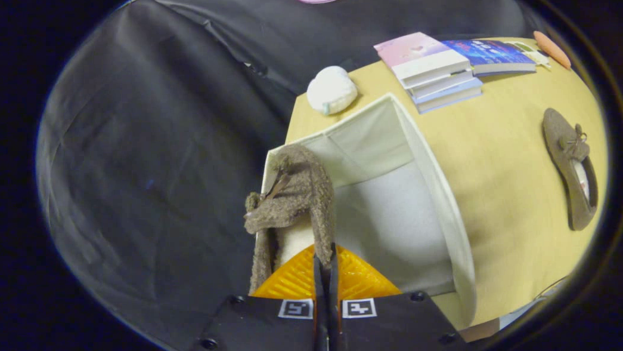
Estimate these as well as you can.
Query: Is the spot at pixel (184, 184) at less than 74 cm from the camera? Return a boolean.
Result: True
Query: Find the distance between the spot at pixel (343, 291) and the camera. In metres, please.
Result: 0.082 m, roughly.
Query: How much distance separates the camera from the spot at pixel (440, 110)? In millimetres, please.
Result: About 321 mm from the camera.
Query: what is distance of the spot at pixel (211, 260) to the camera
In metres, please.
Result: Roughly 0.451 m from the viewpoint.
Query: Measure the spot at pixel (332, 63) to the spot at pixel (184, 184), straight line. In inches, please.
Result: roughly 28.8 in
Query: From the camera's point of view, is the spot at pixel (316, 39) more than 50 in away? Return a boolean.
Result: False
